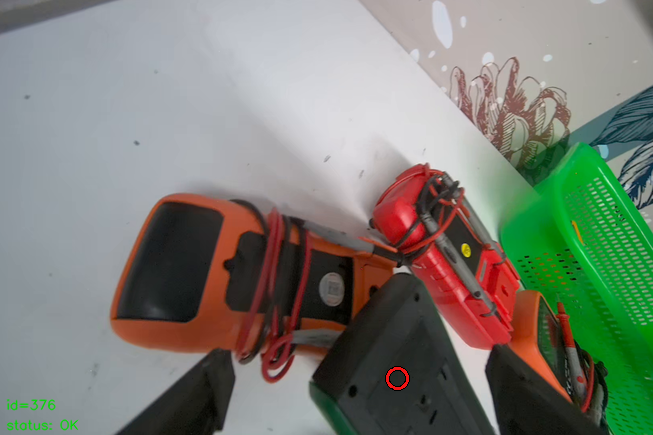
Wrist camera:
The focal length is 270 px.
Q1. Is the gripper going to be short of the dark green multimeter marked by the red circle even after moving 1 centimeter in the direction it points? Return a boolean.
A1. true

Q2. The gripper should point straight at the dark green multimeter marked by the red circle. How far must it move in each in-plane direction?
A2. right: 1.9 centimeters, down: 5.6 centimeters

